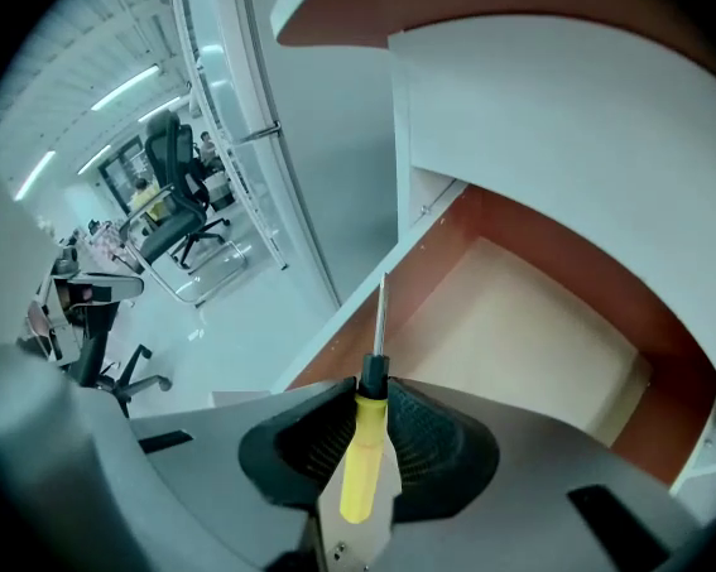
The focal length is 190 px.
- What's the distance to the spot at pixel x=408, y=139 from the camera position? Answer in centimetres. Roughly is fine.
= 10
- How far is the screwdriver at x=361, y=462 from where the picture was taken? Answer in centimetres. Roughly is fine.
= 10
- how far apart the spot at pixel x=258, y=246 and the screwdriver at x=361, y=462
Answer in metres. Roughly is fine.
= 1.48
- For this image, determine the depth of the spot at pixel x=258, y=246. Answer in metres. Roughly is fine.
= 1.32
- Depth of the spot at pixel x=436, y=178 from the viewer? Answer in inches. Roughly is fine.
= 5
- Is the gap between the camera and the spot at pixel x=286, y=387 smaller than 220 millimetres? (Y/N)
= Y
